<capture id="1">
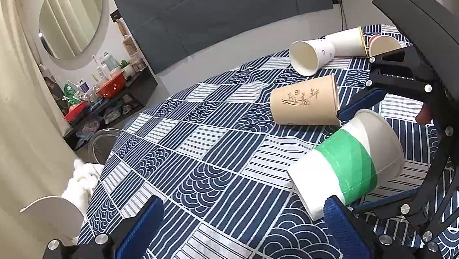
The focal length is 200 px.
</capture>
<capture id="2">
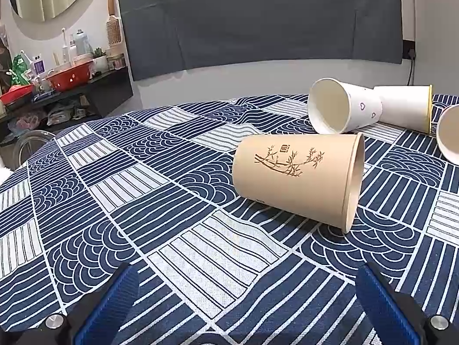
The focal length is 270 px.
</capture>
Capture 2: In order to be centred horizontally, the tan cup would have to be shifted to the left.
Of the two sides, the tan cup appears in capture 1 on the right.
